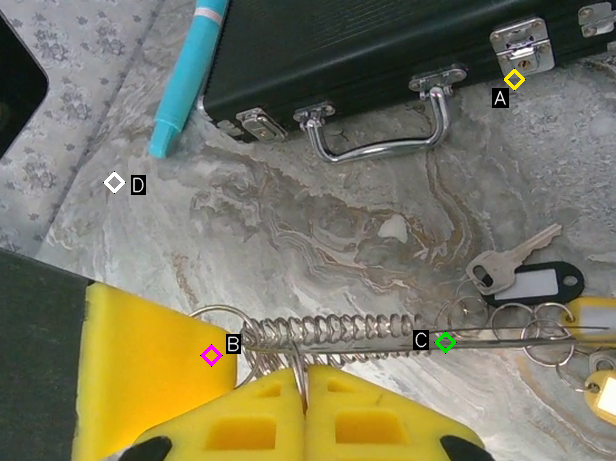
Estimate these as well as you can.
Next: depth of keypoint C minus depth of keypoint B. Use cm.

13.3 centimetres

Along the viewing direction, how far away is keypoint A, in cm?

27.3 centimetres

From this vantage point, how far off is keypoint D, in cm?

54.4 centimetres

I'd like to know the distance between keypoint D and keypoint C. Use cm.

46.0 centimetres

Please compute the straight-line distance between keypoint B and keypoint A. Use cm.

26.0 centimetres

